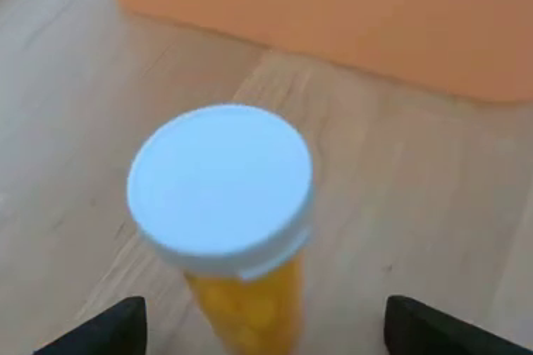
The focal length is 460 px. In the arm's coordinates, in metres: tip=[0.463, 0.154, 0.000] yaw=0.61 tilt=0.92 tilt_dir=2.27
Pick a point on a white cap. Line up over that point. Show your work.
White cap: pixel (223, 221)
Where the gripper would land: (268, 319)
Offset right in the picture: about -0.003 m
Offset up in the picture: about -0.010 m (measured in the arm's xy plane; from this camera angle, the point appears above the landing spot)
Picture right, in the arm's axes = (cos(yaw), sin(yaw)) = (cos(0.61), sin(0.61)) = (0.820, 0.573)
Picture up, in the arm's axes = (-sin(yaw), cos(yaw)) = (-0.573, 0.820)
Move = offset right * picture right + offset up * picture up = -0.003 * (0.820, 0.573) + (-0.010) * (-0.573, 0.820) = (0.003, -0.010) m
New position = tip + move = (0.463, 0.154) + (0.003, -0.010) = (0.466, 0.144) m
Distance to move = sqrt(0.003^2 + (-0.010)^2) = 0.010 m
Lined up before the move (within 0.02 m)? 0.010 < 0.02, so yes
